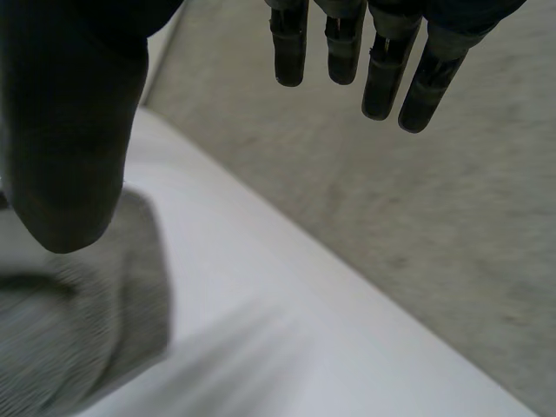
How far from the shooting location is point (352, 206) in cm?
70.7

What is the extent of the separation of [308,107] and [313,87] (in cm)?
4.2

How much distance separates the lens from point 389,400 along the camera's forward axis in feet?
1.43

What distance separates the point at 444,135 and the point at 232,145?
0.46m

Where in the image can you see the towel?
(79, 330)

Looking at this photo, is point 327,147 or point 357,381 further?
point 327,147

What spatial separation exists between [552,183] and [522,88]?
0.16 m

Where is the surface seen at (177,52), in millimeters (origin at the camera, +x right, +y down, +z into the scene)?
(-255, -402, 894)

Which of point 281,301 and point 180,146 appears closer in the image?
point 281,301

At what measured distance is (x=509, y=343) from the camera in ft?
1.95

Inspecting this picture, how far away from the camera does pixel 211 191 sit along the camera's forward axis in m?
0.69

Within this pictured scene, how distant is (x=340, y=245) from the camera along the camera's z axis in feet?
2.38

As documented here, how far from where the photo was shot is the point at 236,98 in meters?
0.82

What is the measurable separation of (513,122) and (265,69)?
50.1cm

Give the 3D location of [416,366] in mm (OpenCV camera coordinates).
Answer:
(220, 249, 527)

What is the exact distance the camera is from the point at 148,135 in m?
0.79

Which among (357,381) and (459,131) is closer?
(357,381)

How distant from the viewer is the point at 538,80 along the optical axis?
21.61 inches
